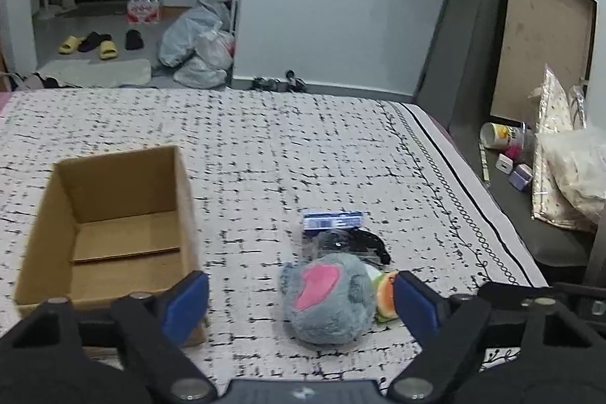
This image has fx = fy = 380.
Operator: Suppose you stand behind the camera facing the same way. Which shoulder, right or left, is the cardboard box at pixel (113,231) farther from?
Robot: Right
Operator: If the cardboard box at pixel (113,231) gets towed away from the middle of the image, which side goes first, right or left?
Robot: Left
